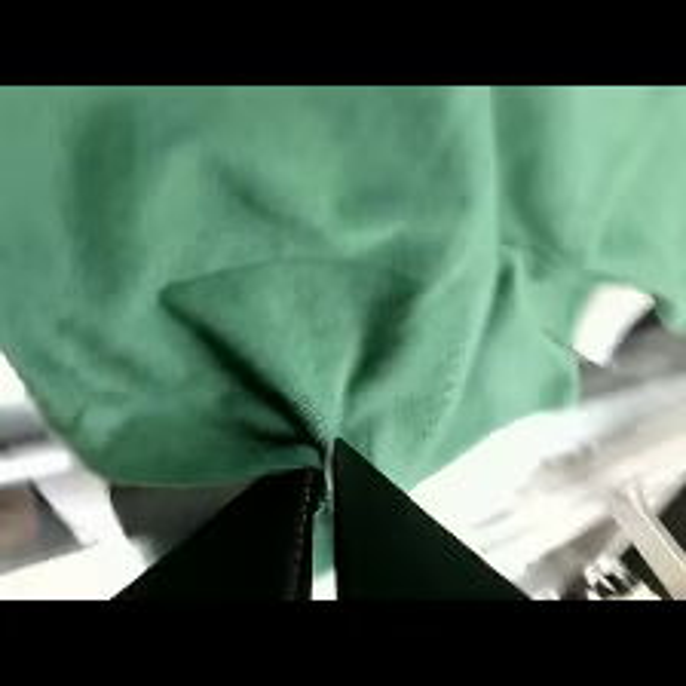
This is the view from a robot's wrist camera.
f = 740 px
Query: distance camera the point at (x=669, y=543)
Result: ~45 cm
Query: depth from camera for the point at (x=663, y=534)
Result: ~46 cm
